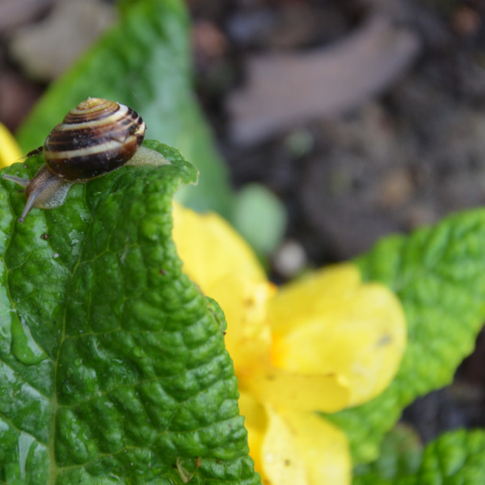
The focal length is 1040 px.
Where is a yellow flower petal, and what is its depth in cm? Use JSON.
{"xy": [226, 281], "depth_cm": 18.4}
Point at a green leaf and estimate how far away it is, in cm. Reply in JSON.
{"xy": [433, 311], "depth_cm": 21.3}
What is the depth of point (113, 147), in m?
0.163
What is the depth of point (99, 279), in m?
0.149
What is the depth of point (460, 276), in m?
0.211
